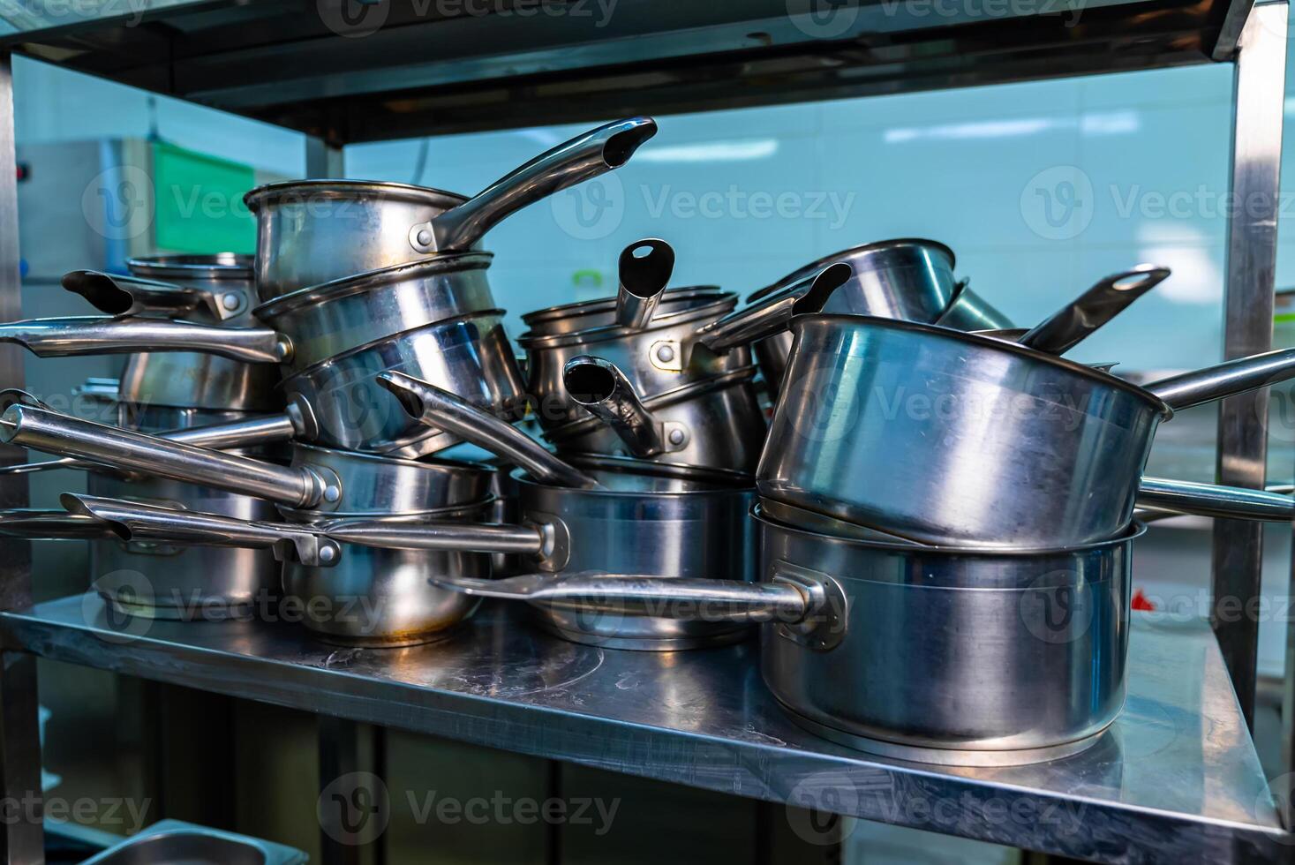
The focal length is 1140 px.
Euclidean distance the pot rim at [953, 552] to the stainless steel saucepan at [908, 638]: 51 millimeters
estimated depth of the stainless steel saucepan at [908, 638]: 587 millimeters
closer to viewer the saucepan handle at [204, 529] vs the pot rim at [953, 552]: the pot rim
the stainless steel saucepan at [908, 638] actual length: 358 millimeters
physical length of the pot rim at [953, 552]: 196 millimeters
